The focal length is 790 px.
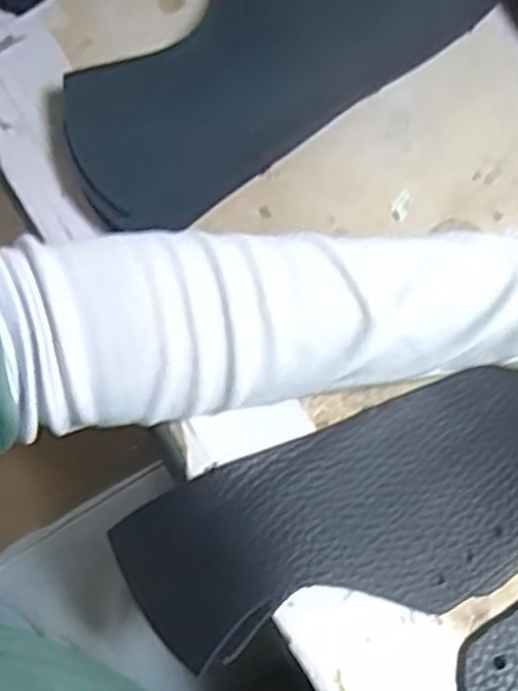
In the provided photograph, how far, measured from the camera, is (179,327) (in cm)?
31.0

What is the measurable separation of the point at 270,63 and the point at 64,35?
0.112 m

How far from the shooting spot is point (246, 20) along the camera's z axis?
0.406m

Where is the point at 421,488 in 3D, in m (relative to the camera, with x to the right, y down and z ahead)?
(0.069, 0.061, 0.325)

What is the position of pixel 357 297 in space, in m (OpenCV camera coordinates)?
(0.037, -0.016, 0.297)

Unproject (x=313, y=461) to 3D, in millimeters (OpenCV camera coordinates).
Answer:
(24, 50, 332)

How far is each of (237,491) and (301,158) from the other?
0.555 feet

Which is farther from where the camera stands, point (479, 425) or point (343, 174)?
point (343, 174)

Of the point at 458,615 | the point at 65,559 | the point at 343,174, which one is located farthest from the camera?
the point at 65,559

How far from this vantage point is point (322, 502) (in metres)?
0.324

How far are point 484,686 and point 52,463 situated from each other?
2.804 ft

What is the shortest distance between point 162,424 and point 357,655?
5.05 inches

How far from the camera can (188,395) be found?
323mm

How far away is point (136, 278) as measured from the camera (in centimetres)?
31.5

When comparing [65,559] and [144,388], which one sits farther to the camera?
[65,559]

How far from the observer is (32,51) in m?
0.439

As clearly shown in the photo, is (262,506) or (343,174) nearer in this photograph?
(262,506)

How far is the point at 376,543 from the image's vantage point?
0.316 meters

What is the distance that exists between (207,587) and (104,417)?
0.083 metres

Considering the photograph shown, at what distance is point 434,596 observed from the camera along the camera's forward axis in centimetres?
30.6

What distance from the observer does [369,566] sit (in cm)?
31.2

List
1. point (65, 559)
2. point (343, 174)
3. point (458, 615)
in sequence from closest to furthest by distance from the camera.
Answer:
point (458, 615)
point (343, 174)
point (65, 559)

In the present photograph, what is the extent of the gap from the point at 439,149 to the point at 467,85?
1.49 inches
